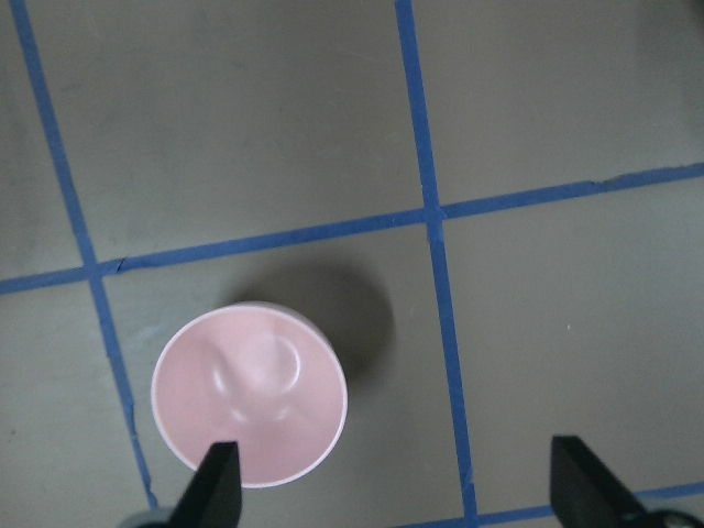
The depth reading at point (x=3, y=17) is 12 inches.
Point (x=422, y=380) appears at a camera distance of 14 inches.
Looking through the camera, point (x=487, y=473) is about 15 inches away.
